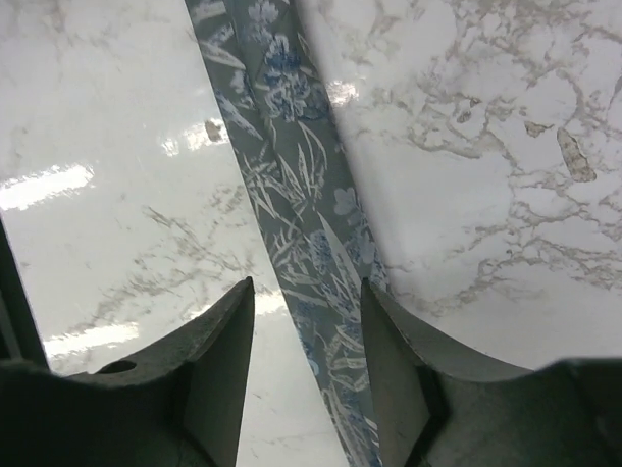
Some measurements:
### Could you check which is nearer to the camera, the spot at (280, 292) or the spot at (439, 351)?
The spot at (439, 351), I think.

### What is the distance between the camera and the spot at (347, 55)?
Around 184mm.

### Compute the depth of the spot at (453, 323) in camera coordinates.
I'd estimate 192mm.

